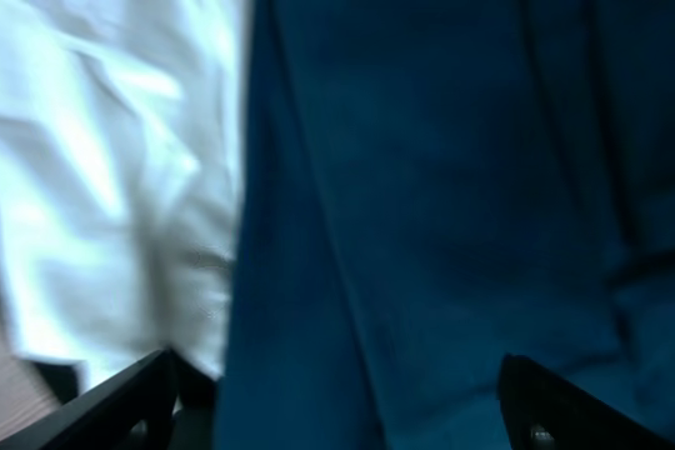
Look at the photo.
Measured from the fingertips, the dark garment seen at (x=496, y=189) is 10.2 cm away.
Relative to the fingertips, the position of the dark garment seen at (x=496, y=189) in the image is higher.
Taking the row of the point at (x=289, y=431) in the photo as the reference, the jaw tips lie above it.
